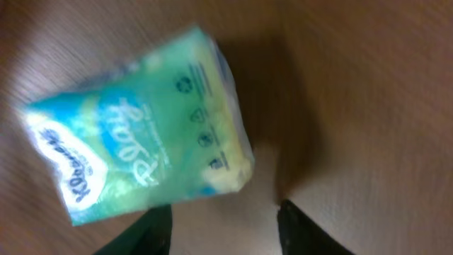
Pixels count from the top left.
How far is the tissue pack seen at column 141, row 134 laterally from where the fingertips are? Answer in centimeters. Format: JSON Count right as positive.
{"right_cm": -2.6}
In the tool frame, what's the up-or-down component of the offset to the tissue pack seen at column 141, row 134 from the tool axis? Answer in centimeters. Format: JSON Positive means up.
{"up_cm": 3.9}
